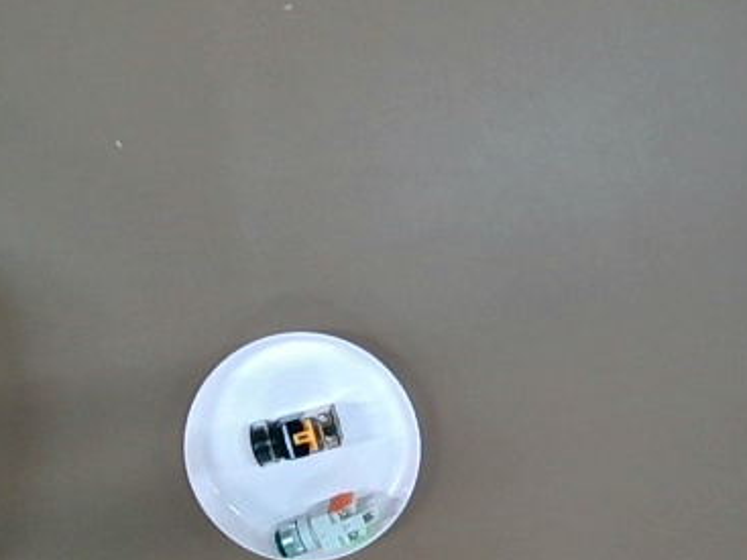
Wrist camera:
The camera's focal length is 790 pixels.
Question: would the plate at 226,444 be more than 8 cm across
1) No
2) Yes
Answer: 2)

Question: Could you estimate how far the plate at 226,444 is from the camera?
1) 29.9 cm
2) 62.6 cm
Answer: 2)

